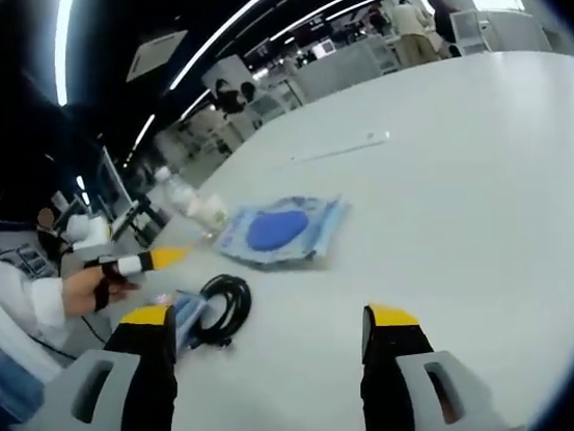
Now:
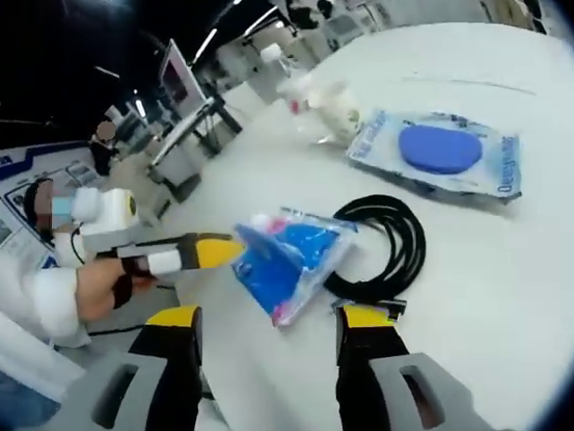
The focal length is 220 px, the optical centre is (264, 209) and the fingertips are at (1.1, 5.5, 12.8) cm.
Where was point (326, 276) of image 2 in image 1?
[187, 327]
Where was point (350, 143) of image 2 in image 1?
[217, 238]
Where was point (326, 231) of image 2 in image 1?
[193, 300]
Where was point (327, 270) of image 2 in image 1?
[186, 323]
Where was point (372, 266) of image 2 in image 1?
[214, 319]
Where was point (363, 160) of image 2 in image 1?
[223, 250]
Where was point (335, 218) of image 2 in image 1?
[201, 292]
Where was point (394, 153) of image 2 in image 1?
[244, 240]
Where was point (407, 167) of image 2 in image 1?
[249, 250]
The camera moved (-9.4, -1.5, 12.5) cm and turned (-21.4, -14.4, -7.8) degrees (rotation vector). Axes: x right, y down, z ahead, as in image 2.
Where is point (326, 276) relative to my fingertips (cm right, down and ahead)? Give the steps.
In image 1: (187, 327)
Lens distortion: too large to triangulate
Depth by eye: about 16.7 cm
Right of the camera: about 5.0 cm
Down from the camera: about 5.5 cm
Offset = (right, down, depth) - fingertips = (5.0, 5.5, 16.7) - (1.1, 5.5, 12.8) = (3.9, 0.0, 3.9) cm
If I closed now, would that point be between the fingertips? no
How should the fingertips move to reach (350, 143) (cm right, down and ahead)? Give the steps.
In image 1: (217, 238)
Lens distortion: too large to triangulate
Depth by eye: about 28.5 cm
Right of the camera: about 12.1 cm
Down from the camera: about -9.3 cm
Offset = (right, down, depth) - fingertips = (12.1, -9.3, 28.5) - (1.1, 5.5, 12.8) = (11.0, -14.8, 15.7) cm
If I closed now, would that point be between the fingertips? no
